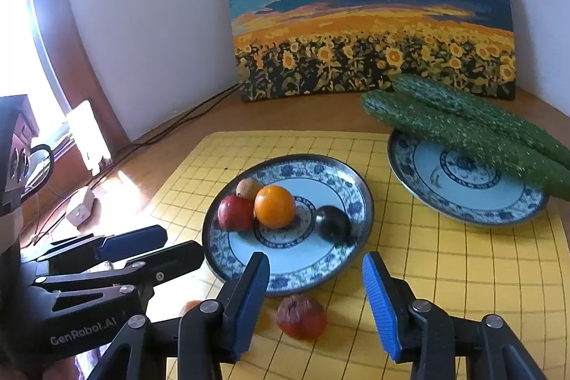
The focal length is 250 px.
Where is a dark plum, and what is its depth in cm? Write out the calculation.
Pixel: (331, 222)
Opposite edges: (334, 206), (334, 245)
Span in pixels = 245 − 206 = 39 px
Actual span ≈ 2.9 cm
Depth = focal length × actual span ÷ span in pixels = 250 × 2.9 ÷ 39 = 18.6 cm
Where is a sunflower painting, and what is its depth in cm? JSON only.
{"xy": [370, 24], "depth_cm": 32.2}
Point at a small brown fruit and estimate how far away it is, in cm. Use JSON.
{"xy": [248, 188], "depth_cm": 21.6}
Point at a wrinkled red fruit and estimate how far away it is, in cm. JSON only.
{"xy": [301, 316], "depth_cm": 13.0}
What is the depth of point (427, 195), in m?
0.195
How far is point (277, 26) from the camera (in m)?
0.354
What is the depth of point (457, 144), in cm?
19.6
